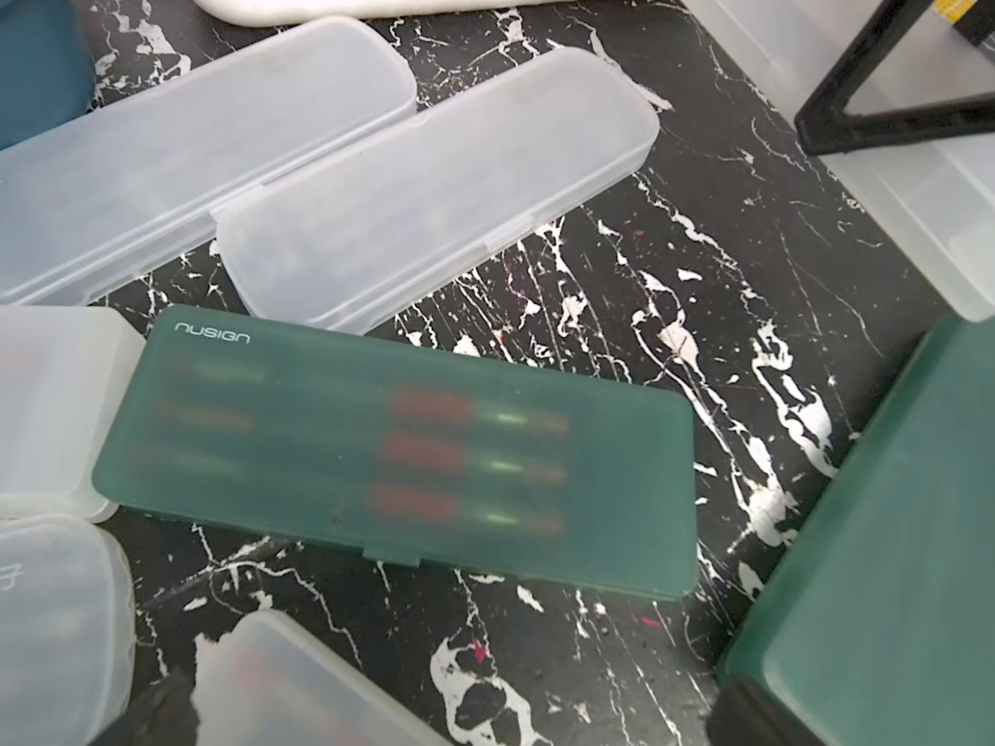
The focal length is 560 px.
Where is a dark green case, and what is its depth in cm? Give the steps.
Pixel: (390, 450)
Opposite edges: (122, 403), (694, 506)
Apparent size = √((694 - 122)² + (506 - 403)²) = 581 px
Physical size ≈ 19.7 cm
Depth = focal length × physical size / apparent size = 560 × 19.7 / 581 = 19.0 cm
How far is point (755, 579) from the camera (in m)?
0.20
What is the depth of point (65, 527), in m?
0.18
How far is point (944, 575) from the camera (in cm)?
18.4
